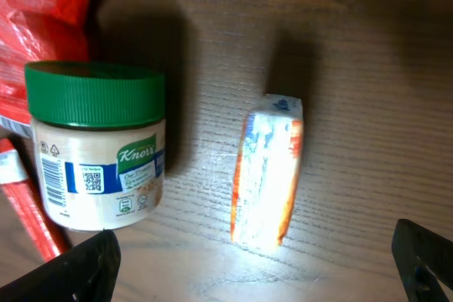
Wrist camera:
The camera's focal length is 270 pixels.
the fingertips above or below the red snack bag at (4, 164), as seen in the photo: below
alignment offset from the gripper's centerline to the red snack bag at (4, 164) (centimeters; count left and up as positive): (19, -3)
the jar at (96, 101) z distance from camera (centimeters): 12
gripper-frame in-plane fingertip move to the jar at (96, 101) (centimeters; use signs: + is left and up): (7, 4)
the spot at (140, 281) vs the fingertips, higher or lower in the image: lower
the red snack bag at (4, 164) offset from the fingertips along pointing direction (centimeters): 11
